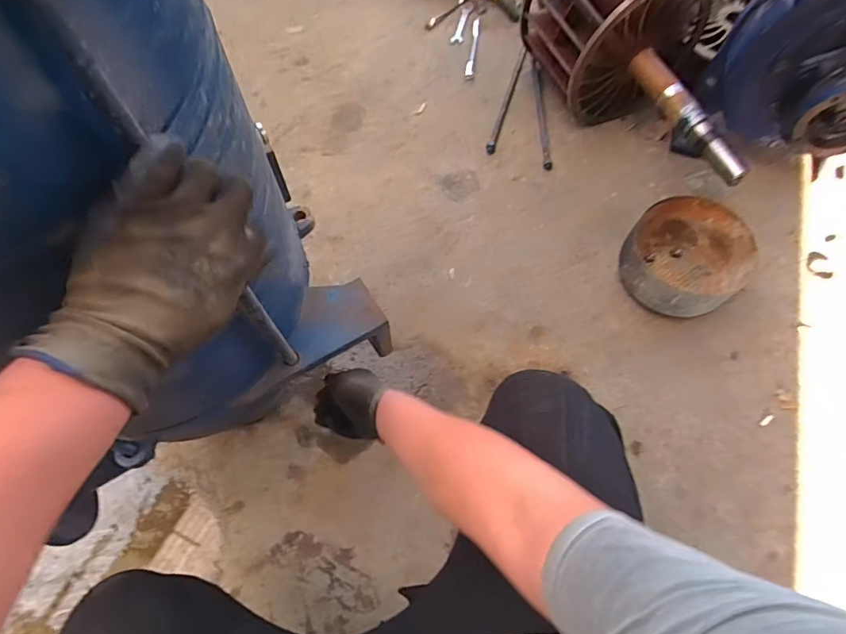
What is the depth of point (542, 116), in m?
1.25
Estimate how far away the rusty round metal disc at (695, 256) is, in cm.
104.6
